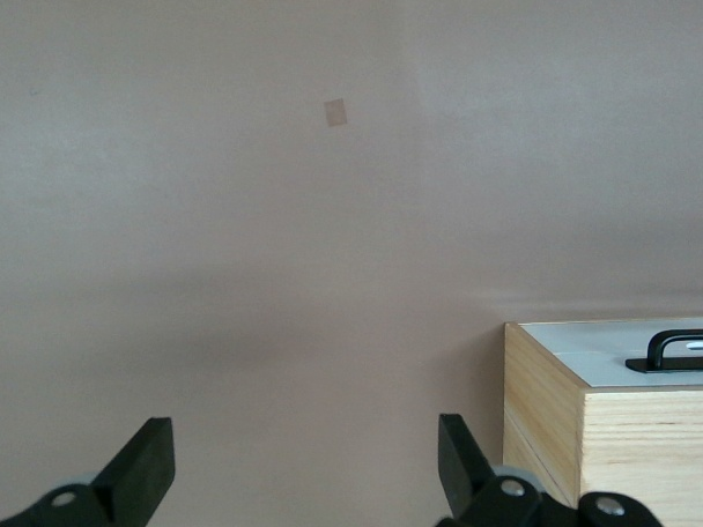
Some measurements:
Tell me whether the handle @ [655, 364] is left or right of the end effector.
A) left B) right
B

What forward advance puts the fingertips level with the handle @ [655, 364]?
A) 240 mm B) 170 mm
A

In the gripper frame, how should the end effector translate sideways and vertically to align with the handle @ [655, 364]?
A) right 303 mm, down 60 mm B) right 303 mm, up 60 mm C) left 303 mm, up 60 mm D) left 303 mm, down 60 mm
A

